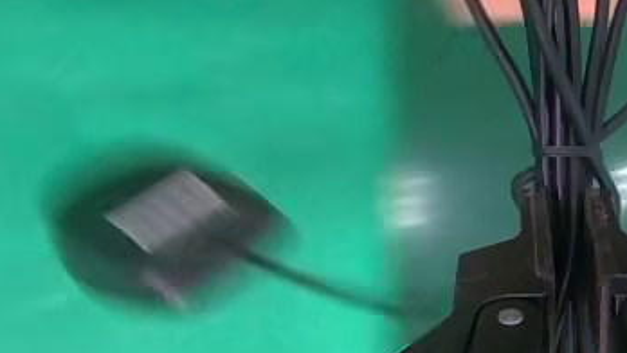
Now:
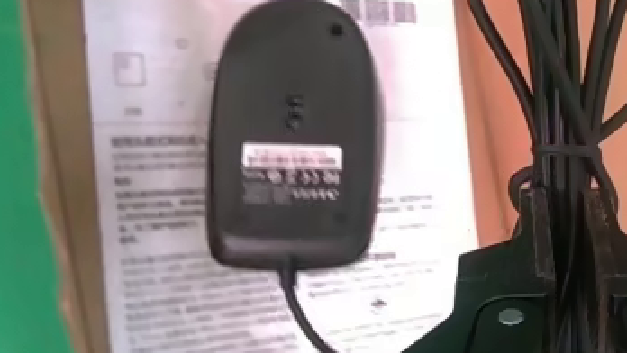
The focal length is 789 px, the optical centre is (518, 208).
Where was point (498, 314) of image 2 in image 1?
on the gripper
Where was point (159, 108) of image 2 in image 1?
out of view
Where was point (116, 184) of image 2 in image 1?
out of view
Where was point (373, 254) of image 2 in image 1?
out of view
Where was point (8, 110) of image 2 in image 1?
out of view
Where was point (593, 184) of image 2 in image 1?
on the gripper
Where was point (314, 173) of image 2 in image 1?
out of view
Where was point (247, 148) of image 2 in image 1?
out of view
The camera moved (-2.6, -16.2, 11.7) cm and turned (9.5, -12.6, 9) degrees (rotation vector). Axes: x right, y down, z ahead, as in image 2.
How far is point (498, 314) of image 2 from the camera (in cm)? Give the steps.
Match in image 1: it moves with the camera, so can't triangulate
Estimated depth ≈ 11.8 cm
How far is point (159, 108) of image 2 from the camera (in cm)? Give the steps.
Match in image 1: out of view, so can't triangulate
Estimated depth ≈ 29.3 cm
